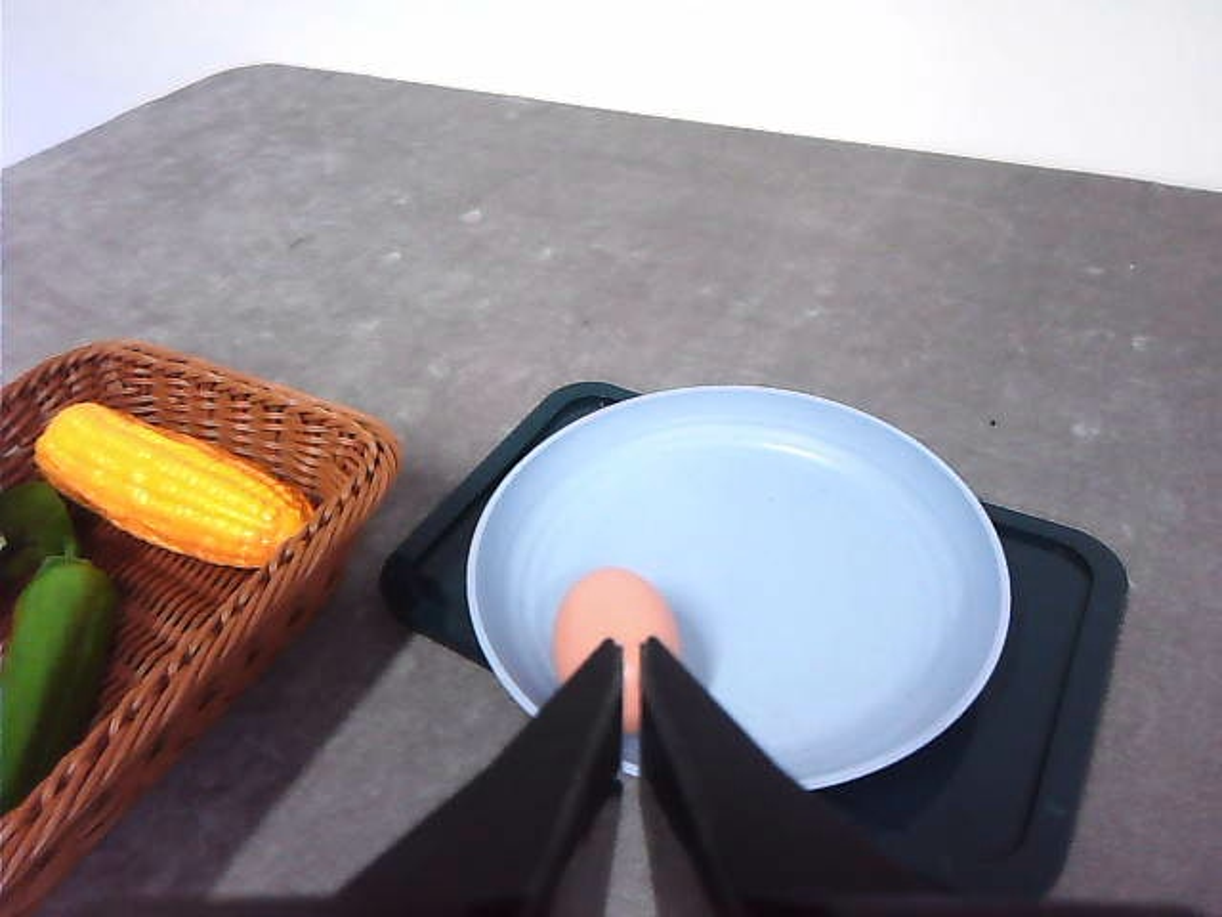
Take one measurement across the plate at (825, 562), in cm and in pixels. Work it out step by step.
True size ~ 19.4 cm
Edge pixels: (488, 505), (1000, 643)
Size in the image = sqrt((1000 - 488)**2 + (643 - 505)**2) = 530 px
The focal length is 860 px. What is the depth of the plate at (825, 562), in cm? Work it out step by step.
Distance from the camera = focal length * true size / size in the image = 860 * 19.4 / 530 = 31.5 cm
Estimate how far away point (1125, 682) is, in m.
0.31
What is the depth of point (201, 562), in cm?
36.2
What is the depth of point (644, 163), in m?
0.65
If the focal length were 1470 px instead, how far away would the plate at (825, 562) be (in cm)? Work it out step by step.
Distance from the camera = focal length * true size / size in the image = 1470 * 19.4 / 530 = 53.8 cm
